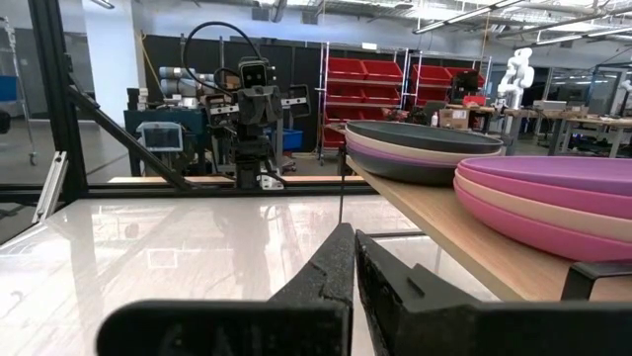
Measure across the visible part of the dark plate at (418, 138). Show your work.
Real size ~ 17.3 cm
Edges: (346, 126), (500, 148)
Apparent size = sqrt((500 - 346)**2 + (148 - 126)**2) = 156 px
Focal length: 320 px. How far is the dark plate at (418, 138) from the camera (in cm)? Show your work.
Distance from the camera = focal length * real size / apparent size = 320 * 17.3 / 156 = 35.5 cm
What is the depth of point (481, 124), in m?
3.71
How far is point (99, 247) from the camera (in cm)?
47.3
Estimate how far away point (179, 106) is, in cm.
254.4
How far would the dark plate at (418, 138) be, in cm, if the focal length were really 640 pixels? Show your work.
Distance from the camera = focal length * real size / apparent size = 640 * 17.3 / 156 = 71.0 cm
